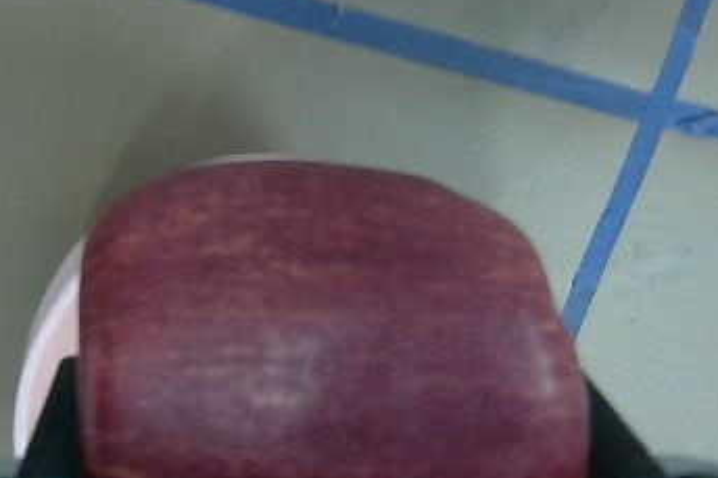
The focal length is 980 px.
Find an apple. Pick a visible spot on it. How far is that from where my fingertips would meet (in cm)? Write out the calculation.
Where the fingertips would meet: pixel (316, 408), depth ≈ 15.9 cm
Apple: pixel (334, 393), depth ≈ 11.8 cm
Ahead = object depth - fingertip depth = 11.8 - 15.9 = -4.1 cm
Right of the fingertips ≈ -0.1 cm
Down from the fingertips ≈ -1.2 cm
Straight-line distance = √(ahead² + right² + down²) = √((-4.1)² + (-0.1)² + (-1.2)²) = 4.3 cm
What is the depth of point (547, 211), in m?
0.309
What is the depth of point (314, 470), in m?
0.115
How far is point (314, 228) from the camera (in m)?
0.131
